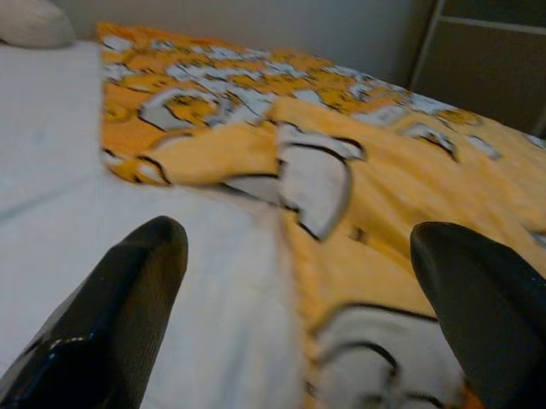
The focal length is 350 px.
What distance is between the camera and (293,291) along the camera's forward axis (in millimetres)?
308

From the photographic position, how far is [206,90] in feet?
2.40

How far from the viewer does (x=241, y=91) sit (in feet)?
2.49

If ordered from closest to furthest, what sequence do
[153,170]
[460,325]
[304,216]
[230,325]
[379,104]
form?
1. [460,325]
2. [230,325]
3. [304,216]
4. [153,170]
5. [379,104]

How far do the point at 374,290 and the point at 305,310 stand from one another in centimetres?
6.8

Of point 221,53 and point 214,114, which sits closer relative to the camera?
point 214,114

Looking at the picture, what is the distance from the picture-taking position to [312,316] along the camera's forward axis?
0.28 metres

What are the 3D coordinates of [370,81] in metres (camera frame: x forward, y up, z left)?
(1.004, 0.354, -0.289)

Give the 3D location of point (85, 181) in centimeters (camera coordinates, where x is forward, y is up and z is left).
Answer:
(41.3, 2.6, 22.1)

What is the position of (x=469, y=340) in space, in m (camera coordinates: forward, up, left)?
(0.078, -0.031, -0.045)

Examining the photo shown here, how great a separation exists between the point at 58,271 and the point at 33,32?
89.7 centimetres

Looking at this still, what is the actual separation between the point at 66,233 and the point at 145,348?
31.3cm

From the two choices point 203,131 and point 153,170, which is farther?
point 203,131

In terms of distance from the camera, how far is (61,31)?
0.94 m

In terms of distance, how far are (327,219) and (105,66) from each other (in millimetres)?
746

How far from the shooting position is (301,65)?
3.603 ft

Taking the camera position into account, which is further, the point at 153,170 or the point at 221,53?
the point at 221,53

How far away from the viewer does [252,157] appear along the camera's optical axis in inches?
16.54

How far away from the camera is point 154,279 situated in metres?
0.08

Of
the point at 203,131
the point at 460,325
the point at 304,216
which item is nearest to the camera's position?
the point at 460,325

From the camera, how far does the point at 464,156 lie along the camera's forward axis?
1.543 feet

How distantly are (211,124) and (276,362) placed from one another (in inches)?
15.88

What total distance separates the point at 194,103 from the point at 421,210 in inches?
18.27
